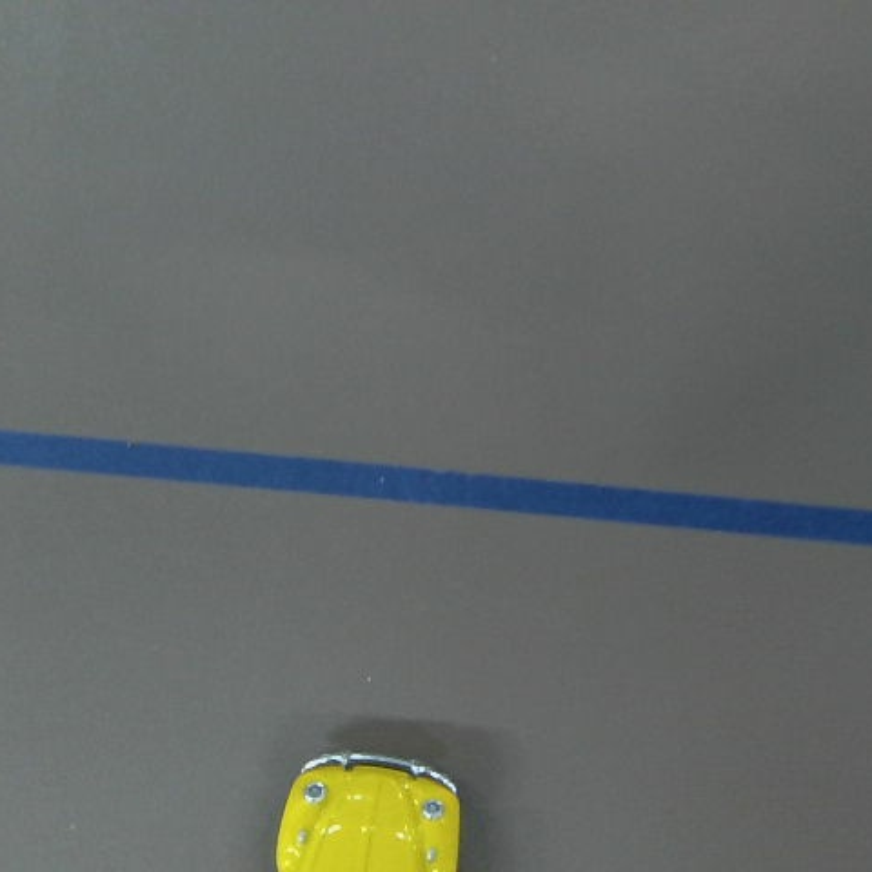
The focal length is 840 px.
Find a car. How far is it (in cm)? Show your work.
Position in the image: (364, 812)
Edge pixels: (284, 812), (458, 812)
Apparent size = 458 - 284 = 174 px
Real size ≈ 4.6 cm
Depth = focal length * real size / apparent size = 840 * 4.6 / 174 = 22.2 cm
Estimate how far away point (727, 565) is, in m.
0.241
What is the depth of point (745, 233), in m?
0.243
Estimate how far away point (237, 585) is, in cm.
24.2
